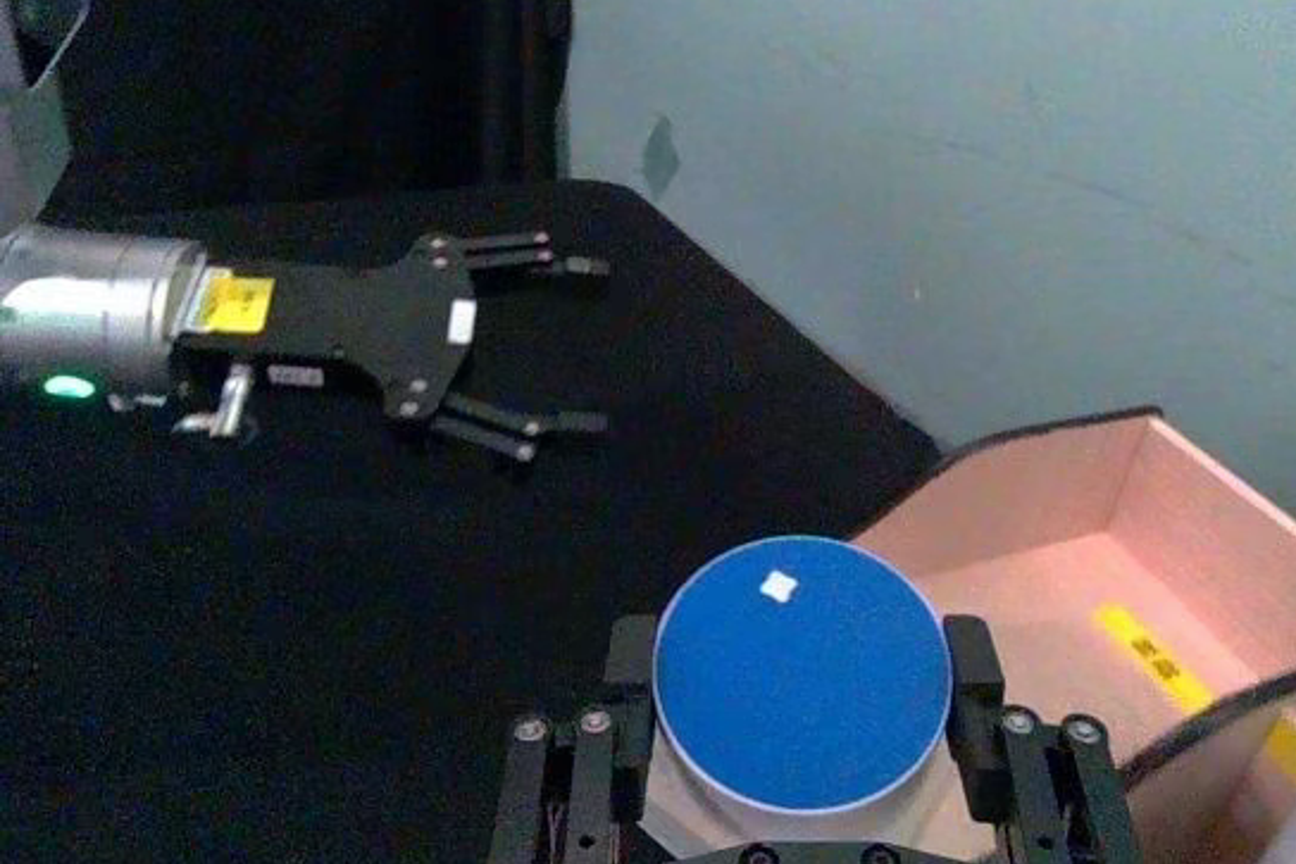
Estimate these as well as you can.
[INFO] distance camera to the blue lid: 0.15 metres.
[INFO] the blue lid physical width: 0.05 metres.
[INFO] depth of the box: 0.34 metres.
